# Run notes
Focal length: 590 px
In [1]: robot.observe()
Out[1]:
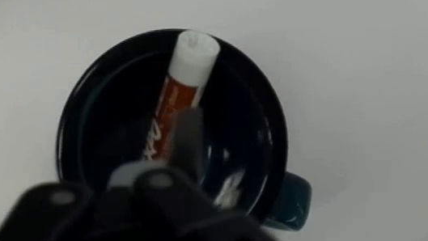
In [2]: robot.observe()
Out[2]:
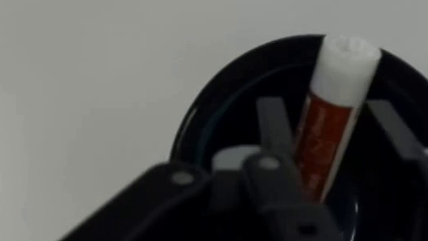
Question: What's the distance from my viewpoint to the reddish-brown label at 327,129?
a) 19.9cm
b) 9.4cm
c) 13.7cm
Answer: a

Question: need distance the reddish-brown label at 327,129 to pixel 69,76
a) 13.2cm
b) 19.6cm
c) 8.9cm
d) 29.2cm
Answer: a

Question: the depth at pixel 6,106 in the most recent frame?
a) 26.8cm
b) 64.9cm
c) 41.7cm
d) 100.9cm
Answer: a

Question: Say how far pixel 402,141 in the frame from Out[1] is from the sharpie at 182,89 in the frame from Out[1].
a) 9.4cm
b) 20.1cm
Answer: b

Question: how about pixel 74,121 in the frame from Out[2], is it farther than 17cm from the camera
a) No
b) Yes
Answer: b

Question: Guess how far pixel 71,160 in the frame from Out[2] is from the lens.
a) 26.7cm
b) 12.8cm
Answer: a

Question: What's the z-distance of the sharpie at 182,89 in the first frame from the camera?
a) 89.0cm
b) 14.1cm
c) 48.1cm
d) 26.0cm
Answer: d

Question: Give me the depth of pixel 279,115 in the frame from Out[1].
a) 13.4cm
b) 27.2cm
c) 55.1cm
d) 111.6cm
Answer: b

